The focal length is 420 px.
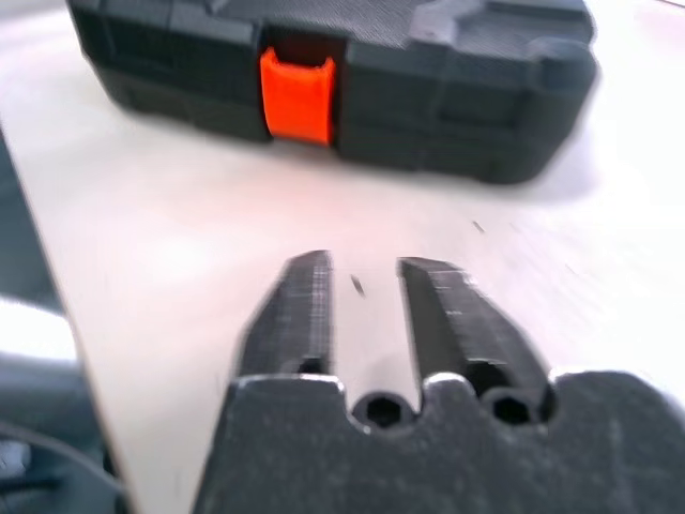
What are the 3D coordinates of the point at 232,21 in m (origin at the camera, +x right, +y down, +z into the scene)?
(-0.042, -0.093, 0.168)

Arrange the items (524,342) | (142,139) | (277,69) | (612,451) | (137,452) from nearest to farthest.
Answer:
(612,451) < (524,342) < (137,452) < (277,69) < (142,139)

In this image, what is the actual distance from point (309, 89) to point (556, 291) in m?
0.13

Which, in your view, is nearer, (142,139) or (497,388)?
(497,388)

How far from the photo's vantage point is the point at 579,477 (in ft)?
0.16

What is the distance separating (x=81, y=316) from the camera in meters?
0.16

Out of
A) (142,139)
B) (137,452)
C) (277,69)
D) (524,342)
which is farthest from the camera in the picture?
(142,139)

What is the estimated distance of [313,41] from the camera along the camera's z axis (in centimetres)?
16.5

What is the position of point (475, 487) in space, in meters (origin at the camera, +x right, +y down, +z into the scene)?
(0.016, 0.027, 0.048)

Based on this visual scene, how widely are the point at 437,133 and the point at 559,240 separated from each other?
6.9 centimetres

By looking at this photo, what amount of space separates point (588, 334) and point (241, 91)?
0.17 m

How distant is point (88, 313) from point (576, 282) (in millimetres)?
189

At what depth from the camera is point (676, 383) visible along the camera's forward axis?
0.14 meters

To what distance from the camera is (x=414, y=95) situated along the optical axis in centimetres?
16.5

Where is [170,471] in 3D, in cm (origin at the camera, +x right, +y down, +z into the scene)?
(-5.1, 6.6, 12.6)

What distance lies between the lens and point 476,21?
0.17 m

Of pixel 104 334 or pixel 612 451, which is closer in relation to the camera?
pixel 612 451

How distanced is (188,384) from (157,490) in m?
0.03

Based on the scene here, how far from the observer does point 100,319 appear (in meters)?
0.16

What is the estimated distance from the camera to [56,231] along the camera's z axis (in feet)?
0.61

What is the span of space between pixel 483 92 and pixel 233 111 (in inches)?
4.33

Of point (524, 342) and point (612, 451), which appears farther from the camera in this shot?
point (524, 342)

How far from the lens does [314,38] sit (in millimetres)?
164
